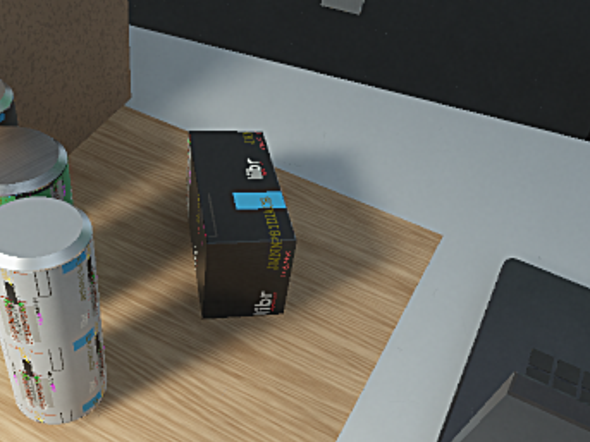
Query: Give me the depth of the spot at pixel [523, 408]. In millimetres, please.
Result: 195 mm
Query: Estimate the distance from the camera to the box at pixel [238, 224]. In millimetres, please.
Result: 428 mm
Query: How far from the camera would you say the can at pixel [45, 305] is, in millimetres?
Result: 312 mm
